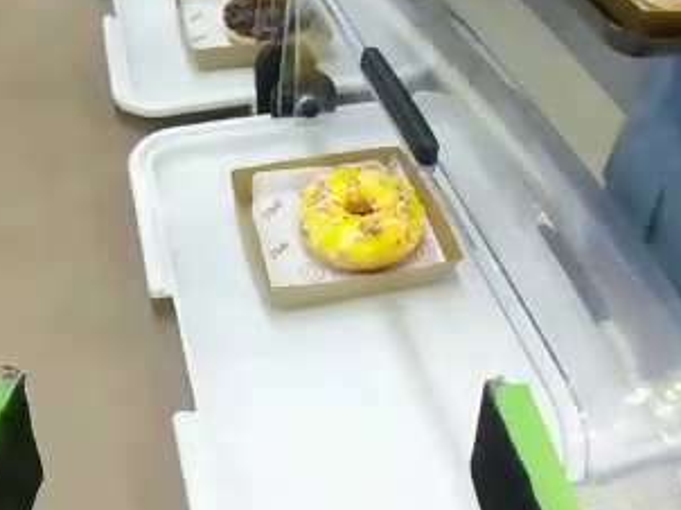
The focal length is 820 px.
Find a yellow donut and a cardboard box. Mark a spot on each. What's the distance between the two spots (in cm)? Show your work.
Yellow donut: at (364, 220), depth ≈ 58.3 cm
Cardboard box: at (404, 276), depth ≈ 56.6 cm
Gap across the image ≈ 4.7 cm
Depth gap = 58.3 - 56.6 = 1.7 cm
Straight-line distance = √(gap across the image² + depth gap²) = √(4.7² + 1.7²) = 5.0 cm
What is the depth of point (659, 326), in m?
0.341
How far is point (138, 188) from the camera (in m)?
0.643
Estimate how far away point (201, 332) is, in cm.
55.4
